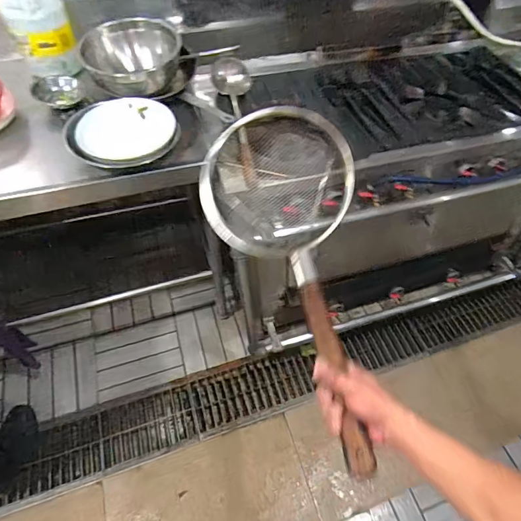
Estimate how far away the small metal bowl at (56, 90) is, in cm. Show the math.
Edge pixels: (31, 94), (83, 91)
Real size ≈ 13.6 cm
Apparent size = √((83 − 31)² + (94 − 91)²) = 52 px
Focal length ≈ 410 px
Depth = focal length × real size / apparent size = 410 × 13.6 / 52 = 107.2 cm
